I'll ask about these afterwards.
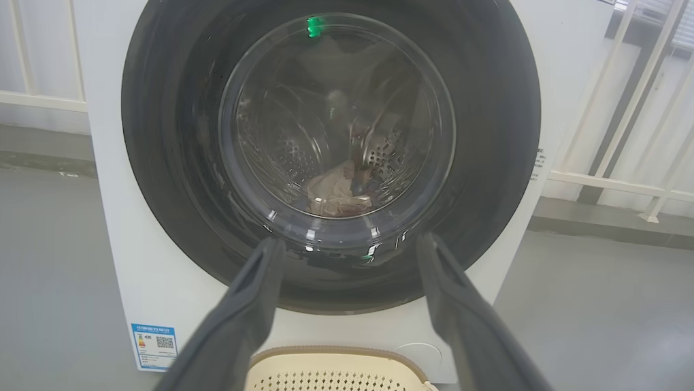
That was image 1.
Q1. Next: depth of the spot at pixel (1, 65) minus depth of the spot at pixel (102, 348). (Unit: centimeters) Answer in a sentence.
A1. The camera's distance to the spot at pixel (1, 65) is greater than its distance to the spot at pixel (102, 348) by 38.0 centimeters.

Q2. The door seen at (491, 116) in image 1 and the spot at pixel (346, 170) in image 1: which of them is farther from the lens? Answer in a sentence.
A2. Depth comparison of the door seen at (491, 116) in image 1 and the spot at pixel (346, 170) in image 1: the farther is the spot at pixel (346, 170) in image 1.

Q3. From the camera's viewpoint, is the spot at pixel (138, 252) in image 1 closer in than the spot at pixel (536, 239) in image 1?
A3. Yep

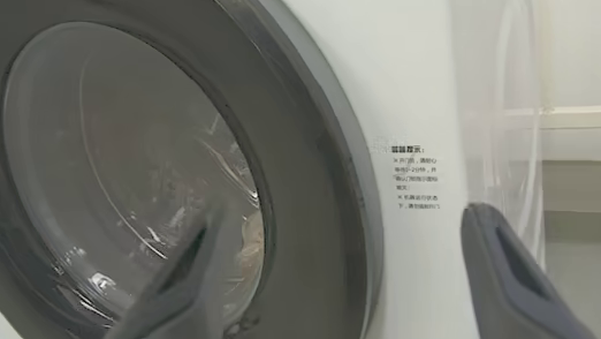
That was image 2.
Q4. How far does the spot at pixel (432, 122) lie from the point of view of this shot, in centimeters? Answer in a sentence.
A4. In this image, the depth of the spot at pixel (432, 122) is roughly 34.2 centimeters.

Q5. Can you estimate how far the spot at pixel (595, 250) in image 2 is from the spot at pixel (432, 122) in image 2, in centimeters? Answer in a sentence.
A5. The actual distance between the spot at pixel (432, 122) in image 2 and the spot at pixel (595, 250) in image 2 is close to 87.3 centimeters.

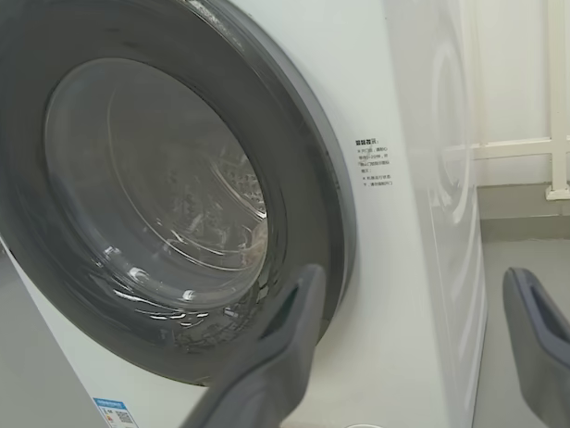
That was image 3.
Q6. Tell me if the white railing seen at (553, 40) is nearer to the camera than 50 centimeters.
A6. Nope

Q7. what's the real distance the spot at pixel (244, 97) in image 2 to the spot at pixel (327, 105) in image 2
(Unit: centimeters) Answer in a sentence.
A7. The direct distance between the spot at pixel (244, 97) in image 2 and the spot at pixel (327, 105) in image 2 works out to 5.4 centimeters.

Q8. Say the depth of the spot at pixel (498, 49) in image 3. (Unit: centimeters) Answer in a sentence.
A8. The depth of the spot at pixel (498, 49) in image 3 is 103.5 centimeters.

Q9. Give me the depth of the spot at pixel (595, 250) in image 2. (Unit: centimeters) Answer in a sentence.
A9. The spot at pixel (595, 250) in image 2 appears at a camera distance of 105.0 centimeters.

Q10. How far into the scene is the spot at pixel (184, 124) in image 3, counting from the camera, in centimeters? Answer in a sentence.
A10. Looking through the camera, the spot at pixel (184, 124) in image 3 is about 52.5 centimeters away.

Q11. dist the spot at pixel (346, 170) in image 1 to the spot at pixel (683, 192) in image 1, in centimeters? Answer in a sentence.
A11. As the crow flies, the spot at pixel (346, 170) in image 1 to the spot at pixel (683, 192) in image 1 is 162.2 centimeters.

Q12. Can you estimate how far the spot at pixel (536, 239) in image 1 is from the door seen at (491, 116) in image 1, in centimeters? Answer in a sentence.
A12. Measured in 3D, the distance from the door seen at (491, 116) in image 1 to the spot at pixel (536, 239) in image 1 is 105.1 centimeters.

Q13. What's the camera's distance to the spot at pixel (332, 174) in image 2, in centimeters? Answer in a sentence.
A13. The estimated depth of the spot at pixel (332, 174) in image 2 from the camera is 35.6 centimeters.

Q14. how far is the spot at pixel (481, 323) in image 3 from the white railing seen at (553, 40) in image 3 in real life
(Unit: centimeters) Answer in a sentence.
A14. The distance separating the white railing seen at (553, 40) in image 3 and the spot at pixel (481, 323) in image 3 is roughly 67.9 centimeters.

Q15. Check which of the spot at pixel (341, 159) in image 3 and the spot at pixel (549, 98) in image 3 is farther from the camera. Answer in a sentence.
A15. Comparing the spot at pixel (341, 159) in image 3 with the spot at pixel (549, 98) in image 3, the object at greater depth is the spot at pixel (549, 98) in image 3.

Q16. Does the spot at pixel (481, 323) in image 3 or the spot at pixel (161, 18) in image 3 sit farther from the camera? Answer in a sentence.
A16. Of the spot at pixel (481, 323) in image 3 and the spot at pixel (161, 18) in image 3, the one farther from the camera is the spot at pixel (481, 323) in image 3.

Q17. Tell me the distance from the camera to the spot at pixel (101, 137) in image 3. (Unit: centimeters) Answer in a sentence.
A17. The photo places the spot at pixel (101, 137) in image 3 at a depth of 60.0 centimeters.

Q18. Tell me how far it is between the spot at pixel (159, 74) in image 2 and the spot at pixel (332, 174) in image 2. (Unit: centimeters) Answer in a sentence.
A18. Taking depth into account, the spot at pixel (159, 74) in image 2 and the spot at pixel (332, 174) in image 2 are 19.4 centimeters apart.

